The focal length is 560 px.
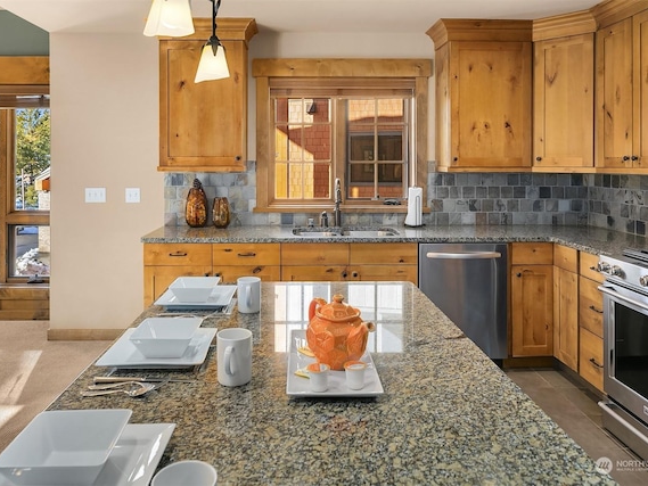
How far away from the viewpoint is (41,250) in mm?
5163

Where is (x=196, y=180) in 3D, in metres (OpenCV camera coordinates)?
(-0.98, -0.48, 4.27)

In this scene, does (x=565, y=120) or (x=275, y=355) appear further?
(x=565, y=120)

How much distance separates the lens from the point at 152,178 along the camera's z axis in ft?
14.3

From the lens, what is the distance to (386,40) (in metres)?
4.31

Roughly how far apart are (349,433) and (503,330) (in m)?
2.97

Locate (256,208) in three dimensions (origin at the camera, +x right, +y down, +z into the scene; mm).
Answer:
(-528, -268, 4379)

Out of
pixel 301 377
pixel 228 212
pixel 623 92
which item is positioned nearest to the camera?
pixel 301 377

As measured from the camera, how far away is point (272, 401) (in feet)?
3.81

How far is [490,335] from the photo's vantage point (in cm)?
375

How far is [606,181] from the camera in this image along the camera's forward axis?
4122 millimetres

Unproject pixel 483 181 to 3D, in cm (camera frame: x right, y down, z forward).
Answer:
(125, -48, 441)

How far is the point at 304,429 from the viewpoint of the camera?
1036 millimetres

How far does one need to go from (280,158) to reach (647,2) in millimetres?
2620

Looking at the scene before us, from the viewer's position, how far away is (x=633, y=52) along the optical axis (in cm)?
332

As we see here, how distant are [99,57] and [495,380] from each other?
4061mm

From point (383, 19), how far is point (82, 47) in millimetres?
2297

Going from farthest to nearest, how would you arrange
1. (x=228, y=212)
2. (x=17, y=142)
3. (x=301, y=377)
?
(x=17, y=142) > (x=228, y=212) > (x=301, y=377)

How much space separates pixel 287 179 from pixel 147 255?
4.41 feet

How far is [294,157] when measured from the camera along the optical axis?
176 inches

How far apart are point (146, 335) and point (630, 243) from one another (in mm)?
2983

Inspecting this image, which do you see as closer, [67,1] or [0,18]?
[67,1]

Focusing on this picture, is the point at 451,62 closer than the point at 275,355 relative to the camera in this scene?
No
